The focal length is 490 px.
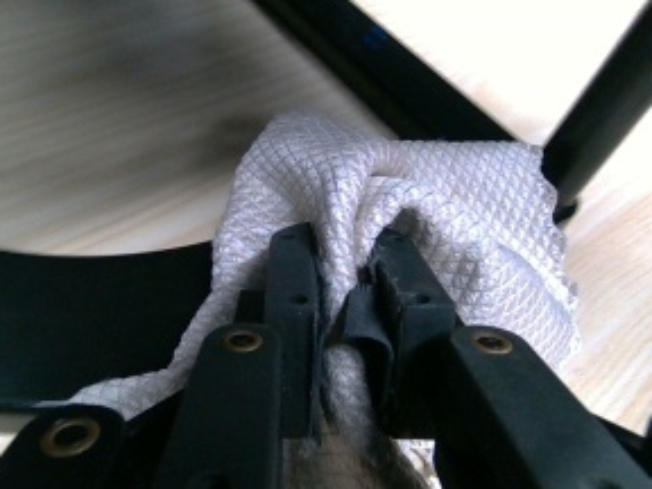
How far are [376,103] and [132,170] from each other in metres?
0.093

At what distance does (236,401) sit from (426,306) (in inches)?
1.32

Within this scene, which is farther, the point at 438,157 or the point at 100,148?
the point at 100,148

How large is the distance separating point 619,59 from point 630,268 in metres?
0.071

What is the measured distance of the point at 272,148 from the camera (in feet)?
0.380

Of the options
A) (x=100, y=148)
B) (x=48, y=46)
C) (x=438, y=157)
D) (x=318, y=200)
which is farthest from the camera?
(x=48, y=46)

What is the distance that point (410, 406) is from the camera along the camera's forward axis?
82mm

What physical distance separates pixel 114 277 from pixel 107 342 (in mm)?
17

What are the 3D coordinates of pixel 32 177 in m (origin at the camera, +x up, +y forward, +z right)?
(0.020, 0.139, -0.087)

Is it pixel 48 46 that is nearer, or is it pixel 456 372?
pixel 456 372

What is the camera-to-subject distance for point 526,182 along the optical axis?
129 millimetres

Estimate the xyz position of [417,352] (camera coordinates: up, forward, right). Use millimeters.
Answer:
(-17, 79, 14)

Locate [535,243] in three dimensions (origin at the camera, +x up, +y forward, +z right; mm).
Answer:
(0, 124, 51)

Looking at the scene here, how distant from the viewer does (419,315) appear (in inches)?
3.05

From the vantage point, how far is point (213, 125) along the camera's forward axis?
0.546 feet

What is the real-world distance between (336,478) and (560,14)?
0.281m

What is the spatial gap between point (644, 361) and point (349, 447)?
0.103 meters

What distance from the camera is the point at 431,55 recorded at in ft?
0.728

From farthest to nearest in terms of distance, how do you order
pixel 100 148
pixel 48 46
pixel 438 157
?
pixel 48 46
pixel 100 148
pixel 438 157

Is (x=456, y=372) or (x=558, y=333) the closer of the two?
(x=456, y=372)

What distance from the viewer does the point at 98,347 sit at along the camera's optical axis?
91mm

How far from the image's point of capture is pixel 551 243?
125mm

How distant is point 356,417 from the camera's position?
84 millimetres
